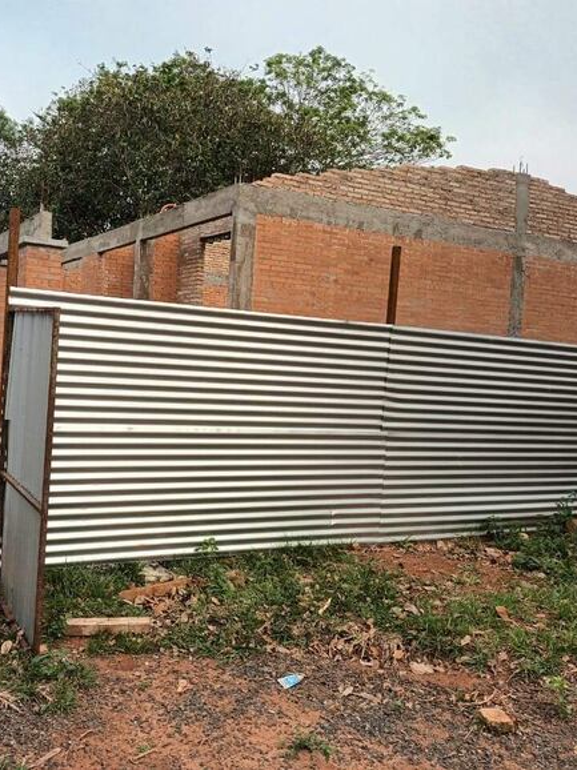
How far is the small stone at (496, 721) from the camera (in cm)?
327.0
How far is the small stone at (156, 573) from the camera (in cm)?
488.7
